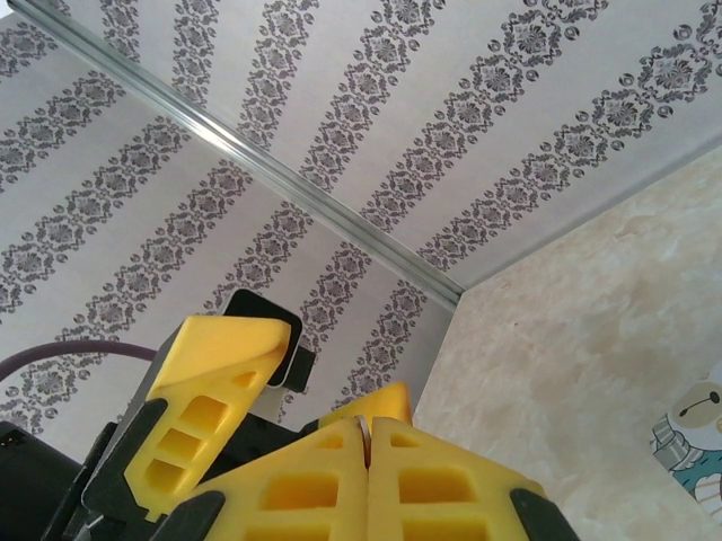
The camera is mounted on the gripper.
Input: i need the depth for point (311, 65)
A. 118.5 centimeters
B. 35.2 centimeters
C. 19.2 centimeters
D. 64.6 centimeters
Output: D
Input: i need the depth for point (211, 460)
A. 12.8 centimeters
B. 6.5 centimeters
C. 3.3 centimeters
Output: A
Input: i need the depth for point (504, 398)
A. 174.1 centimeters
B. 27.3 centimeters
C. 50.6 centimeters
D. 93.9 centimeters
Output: C
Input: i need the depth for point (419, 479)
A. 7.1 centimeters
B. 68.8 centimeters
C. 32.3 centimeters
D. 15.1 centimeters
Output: A
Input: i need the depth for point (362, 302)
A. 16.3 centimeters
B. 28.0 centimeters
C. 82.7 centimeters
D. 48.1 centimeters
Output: C
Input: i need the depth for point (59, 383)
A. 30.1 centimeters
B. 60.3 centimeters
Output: B
